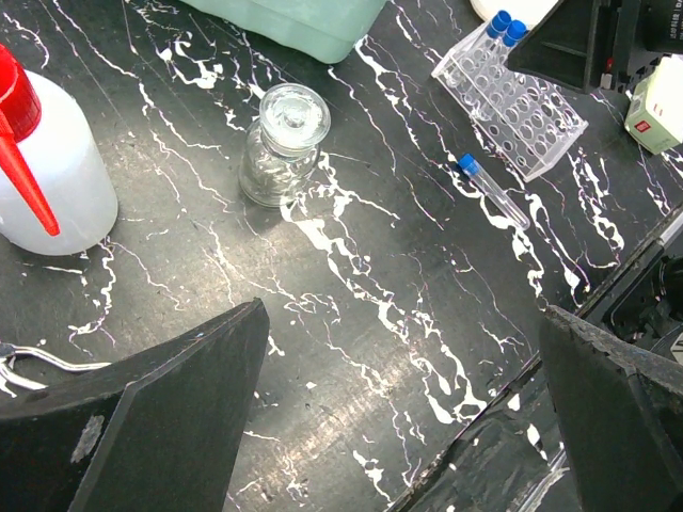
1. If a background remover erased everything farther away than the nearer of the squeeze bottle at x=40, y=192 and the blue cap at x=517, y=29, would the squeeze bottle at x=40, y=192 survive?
yes
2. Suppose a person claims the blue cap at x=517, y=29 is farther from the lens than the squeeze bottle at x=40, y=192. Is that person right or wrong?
right
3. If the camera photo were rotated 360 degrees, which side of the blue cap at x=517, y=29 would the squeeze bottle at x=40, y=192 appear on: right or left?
left
